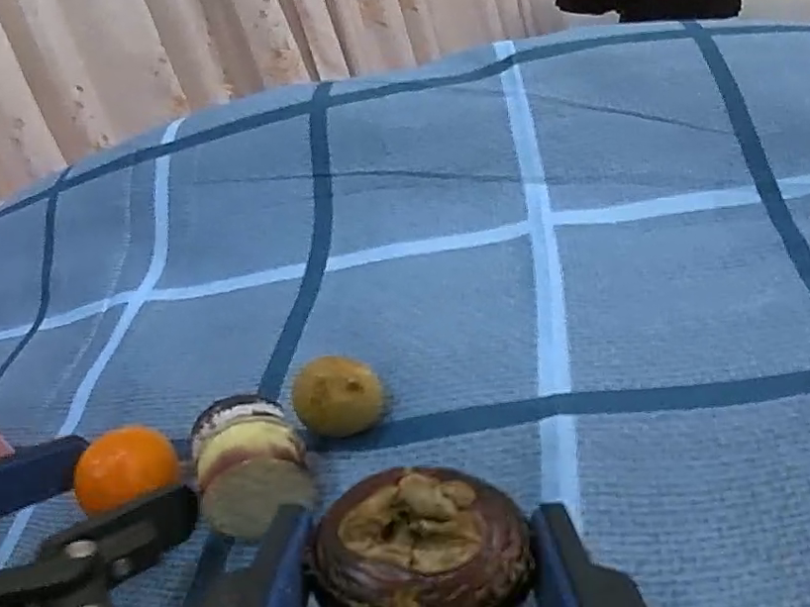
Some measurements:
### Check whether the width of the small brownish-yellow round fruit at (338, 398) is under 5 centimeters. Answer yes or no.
Yes

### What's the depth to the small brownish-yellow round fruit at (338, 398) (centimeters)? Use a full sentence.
Seen from the camera, the small brownish-yellow round fruit at (338, 398) lies at a depth of 18.5 centimeters.

